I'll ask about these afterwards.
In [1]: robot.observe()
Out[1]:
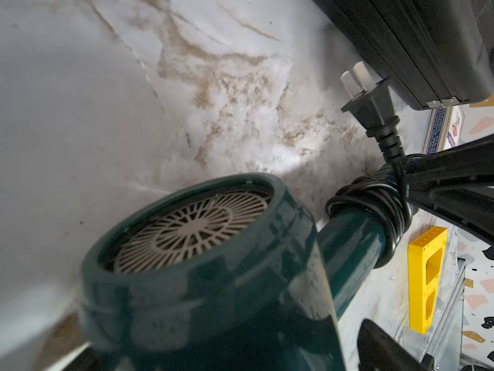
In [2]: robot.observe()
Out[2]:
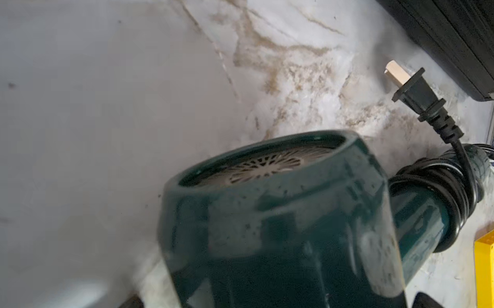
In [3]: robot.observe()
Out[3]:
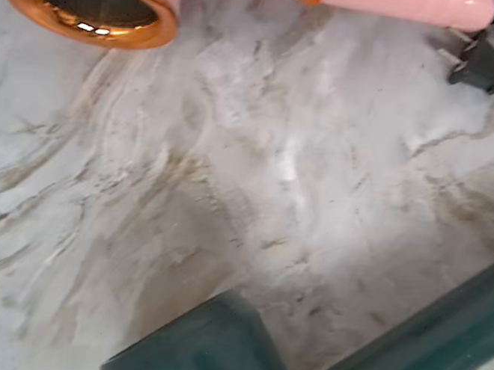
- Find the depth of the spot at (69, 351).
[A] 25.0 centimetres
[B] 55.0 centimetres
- [A]
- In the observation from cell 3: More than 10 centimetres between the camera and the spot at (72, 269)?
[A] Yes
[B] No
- [A]
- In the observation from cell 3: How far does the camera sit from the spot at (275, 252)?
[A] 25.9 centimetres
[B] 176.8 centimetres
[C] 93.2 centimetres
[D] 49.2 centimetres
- [A]
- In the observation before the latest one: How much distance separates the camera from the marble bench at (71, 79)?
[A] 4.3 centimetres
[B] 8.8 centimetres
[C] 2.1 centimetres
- [B]
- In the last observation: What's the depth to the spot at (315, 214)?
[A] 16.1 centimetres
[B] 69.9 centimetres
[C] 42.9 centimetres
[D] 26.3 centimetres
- [D]
